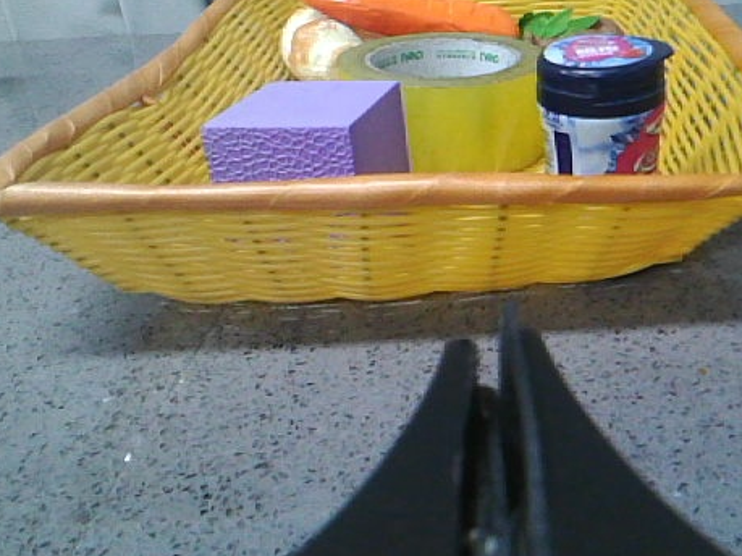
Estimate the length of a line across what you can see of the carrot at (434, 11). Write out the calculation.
Physical size ≈ 12.1 cm
Edges: (319, 10), (506, 12)
Size in the image = sqrt((506 - 319)^2 + (12 - 10)^2) = 187 px
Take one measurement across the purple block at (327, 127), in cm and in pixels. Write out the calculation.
Physical size ≈ 7.9 cm
Edges: (202, 136), (402, 122)
Size in the image = sqrt((402 - 202)^2 + (136 - 122)^2) = 200 px
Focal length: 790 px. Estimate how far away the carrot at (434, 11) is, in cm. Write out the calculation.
Distance from the camera = focal length * physical size / size in the image = 790 * 12.1 / 187 = 51.1 cm
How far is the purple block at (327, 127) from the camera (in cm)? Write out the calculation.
Distance from the camera = focal length * physical size / size in the image = 790 * 7.9 / 200 = 31.2 cm
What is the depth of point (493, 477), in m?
0.097
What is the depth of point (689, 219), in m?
0.268
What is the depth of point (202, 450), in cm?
24.0
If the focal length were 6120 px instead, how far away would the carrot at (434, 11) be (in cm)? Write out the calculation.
Distance from the camera = focal length * physical size / size in the image = 6120 * 12.1 / 187 = 396.0 cm
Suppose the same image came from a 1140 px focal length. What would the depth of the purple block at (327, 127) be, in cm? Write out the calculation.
Distance from the camera = focal length * physical size / size in the image = 1140 * 7.9 / 200 = 45.0 cm
